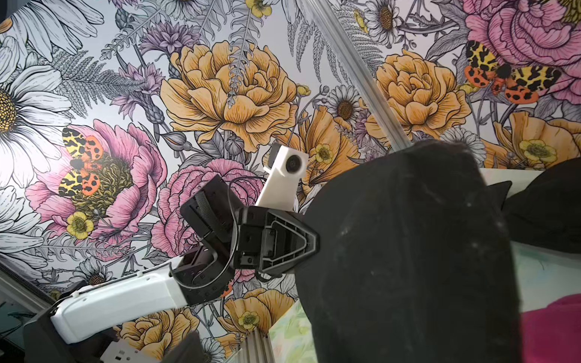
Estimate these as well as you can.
What's the z-distance of point column 337, row 130 from the camera?
A) 4.4 inches
B) 15.8 inches
C) 8.4 inches
D) 29.7 inches
D
Looking at this photo, what's the depth of point column 127, row 77?
A) 5.2 inches
B) 24.8 inches
C) 11.4 inches
D) 54.0 inches
B
the depth at point column 155, row 217?
A) 26.3 inches
B) 51.9 inches
A
